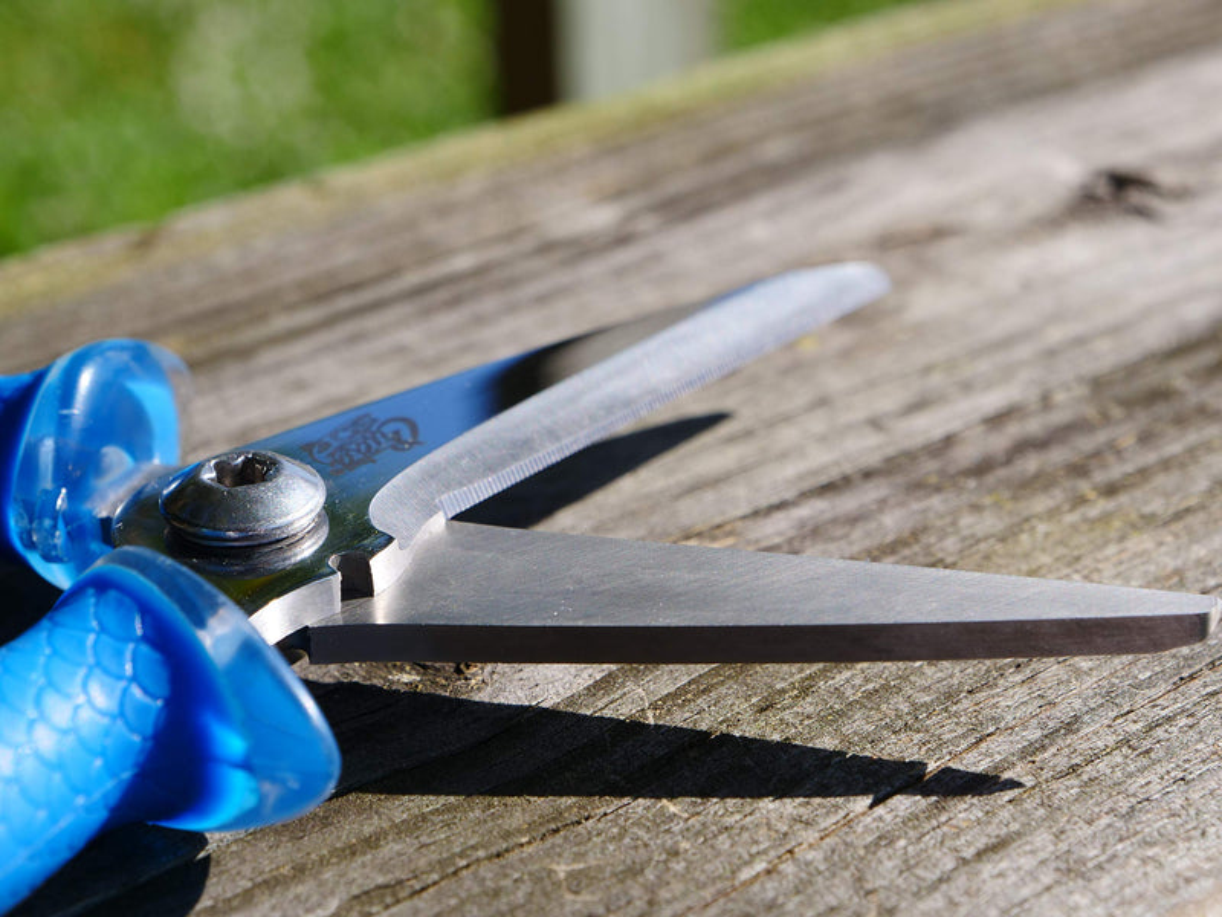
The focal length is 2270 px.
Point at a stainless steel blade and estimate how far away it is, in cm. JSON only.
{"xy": [484, 460], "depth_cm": 15.9}
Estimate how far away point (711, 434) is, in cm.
18.8
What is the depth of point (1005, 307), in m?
0.207
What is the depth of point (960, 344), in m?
0.201
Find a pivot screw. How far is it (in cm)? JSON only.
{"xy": [243, 500], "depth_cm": 14.5}
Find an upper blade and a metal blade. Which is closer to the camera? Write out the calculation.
Upper blade: at (613, 396), depth ≈ 16.6 cm
Metal blade: at (729, 607), depth ≈ 14.2 cm
Comparison: 14.2 < 16.6
Closer: metal blade
